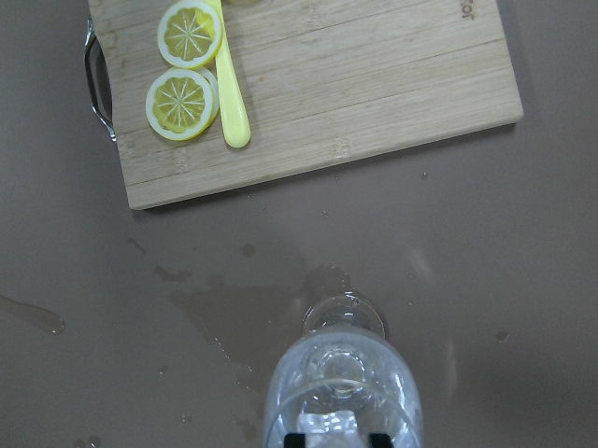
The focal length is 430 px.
### Please estimate how far the surface at (276, 37) lies from the surface at (7, 388). Give it in centimeters. Number only.
39.7

### If I'm looking through this camera, how far away is the surface at (169, 155), in centimeters? Number only.
36.5

### Not the pixel distance, the real one: how far is the surface at (53, 94) from the surface at (440, 259), in centimeters? Number only.
37.5

### What's the z-distance of the surface at (53, 94) from the camera, in centimeters? Number only.
39.6

### How far apart, point to point, are the surface at (356, 205) and the surface at (94, 217), in centimeters? Number only.
23.4

